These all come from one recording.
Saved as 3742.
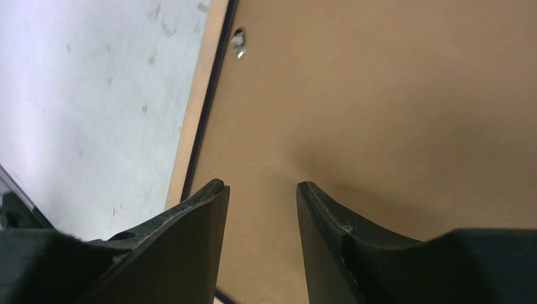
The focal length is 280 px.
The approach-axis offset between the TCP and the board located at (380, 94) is 2.1 inches.
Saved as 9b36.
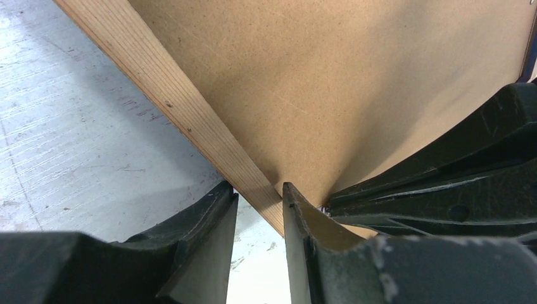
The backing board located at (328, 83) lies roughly 2.7 inches from the fingertips.
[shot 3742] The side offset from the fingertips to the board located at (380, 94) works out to 2.9 inches to the right.
